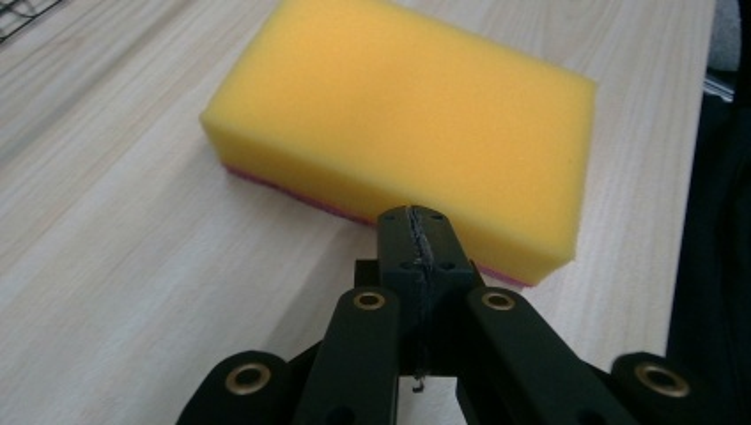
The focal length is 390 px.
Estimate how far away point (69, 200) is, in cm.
12.2
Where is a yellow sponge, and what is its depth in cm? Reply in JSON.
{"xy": [379, 112], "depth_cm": 11.9}
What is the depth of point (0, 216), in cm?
11.7
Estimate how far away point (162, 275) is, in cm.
11.7
